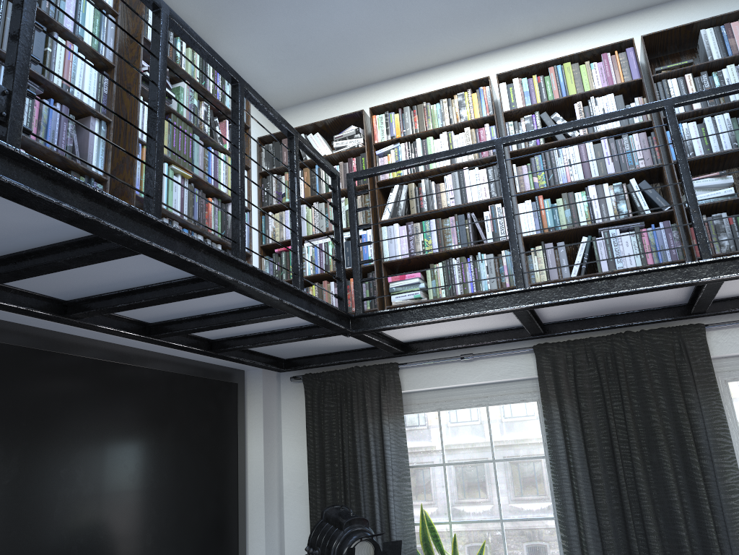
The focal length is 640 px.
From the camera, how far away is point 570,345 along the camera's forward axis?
3.77 metres

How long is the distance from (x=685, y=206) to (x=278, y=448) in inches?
116

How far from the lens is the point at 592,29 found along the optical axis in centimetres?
438

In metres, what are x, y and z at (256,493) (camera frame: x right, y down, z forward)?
(-0.72, 1.53, 4.05)

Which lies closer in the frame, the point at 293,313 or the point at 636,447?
the point at 293,313

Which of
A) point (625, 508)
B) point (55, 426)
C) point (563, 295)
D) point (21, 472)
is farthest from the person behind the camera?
point (625, 508)

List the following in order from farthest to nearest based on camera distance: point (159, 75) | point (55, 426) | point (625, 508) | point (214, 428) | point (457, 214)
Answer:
point (457, 214), point (214, 428), point (625, 508), point (55, 426), point (159, 75)

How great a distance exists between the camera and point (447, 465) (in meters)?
4.05

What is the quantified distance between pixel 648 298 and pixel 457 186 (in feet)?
4.39

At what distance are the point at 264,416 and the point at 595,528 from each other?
6.86 feet

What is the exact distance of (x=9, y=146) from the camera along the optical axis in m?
1.49

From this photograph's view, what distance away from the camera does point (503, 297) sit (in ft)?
10.3

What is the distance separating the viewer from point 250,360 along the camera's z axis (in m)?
3.99

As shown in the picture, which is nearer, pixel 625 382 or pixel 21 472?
pixel 21 472

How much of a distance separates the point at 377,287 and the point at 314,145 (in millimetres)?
1195

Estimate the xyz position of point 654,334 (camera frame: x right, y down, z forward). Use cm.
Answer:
(162, 47, 362)

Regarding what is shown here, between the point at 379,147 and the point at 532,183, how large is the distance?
1.10 metres

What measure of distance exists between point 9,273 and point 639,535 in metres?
3.25

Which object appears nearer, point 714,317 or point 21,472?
point 21,472

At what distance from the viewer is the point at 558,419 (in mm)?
3688

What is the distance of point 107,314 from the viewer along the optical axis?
2942 mm

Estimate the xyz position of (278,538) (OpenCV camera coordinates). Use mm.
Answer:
(-581, 1832, 4099)

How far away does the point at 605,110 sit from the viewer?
12.9ft
